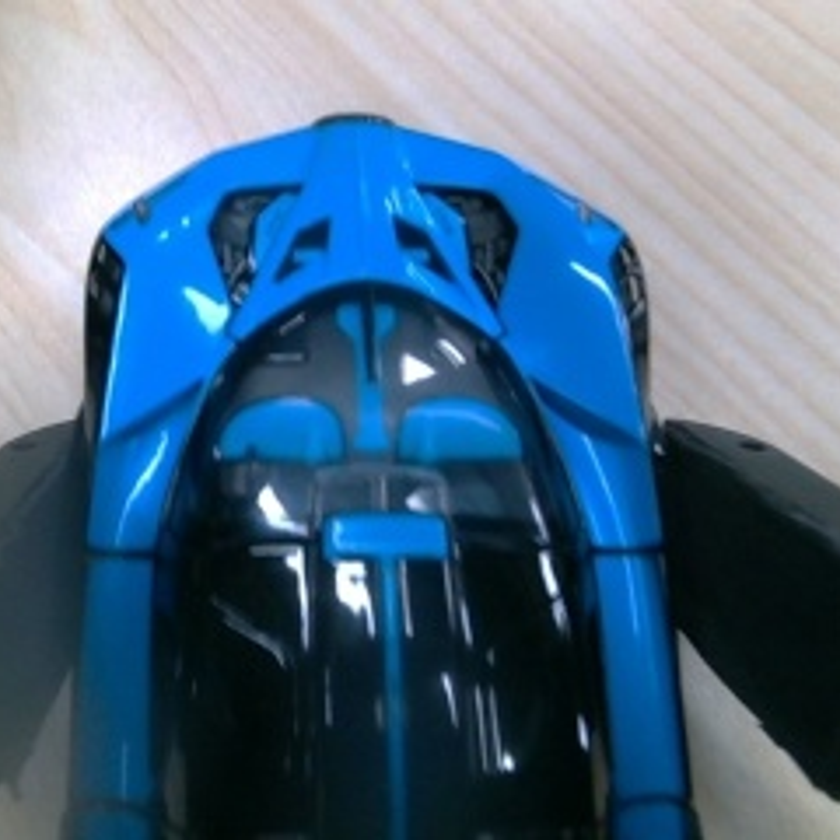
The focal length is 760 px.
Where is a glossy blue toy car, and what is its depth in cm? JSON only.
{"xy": [379, 663], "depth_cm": 6.7}
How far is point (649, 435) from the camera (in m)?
0.078
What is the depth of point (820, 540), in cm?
6.3
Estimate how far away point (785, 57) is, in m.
0.128
